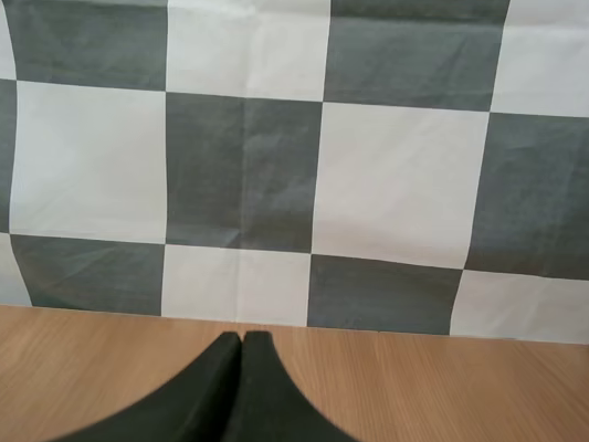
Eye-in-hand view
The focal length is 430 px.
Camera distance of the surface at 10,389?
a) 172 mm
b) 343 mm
b) 343 mm
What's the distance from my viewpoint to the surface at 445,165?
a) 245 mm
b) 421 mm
b) 421 mm
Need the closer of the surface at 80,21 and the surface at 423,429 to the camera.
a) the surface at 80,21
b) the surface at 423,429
b) the surface at 423,429
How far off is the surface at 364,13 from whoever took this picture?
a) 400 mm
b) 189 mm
a) 400 mm
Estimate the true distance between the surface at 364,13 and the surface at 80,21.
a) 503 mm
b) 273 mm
b) 273 mm
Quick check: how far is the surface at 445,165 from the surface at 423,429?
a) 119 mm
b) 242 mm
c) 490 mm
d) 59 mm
b) 242 mm
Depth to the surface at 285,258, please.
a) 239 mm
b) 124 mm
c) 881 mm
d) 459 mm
d) 459 mm
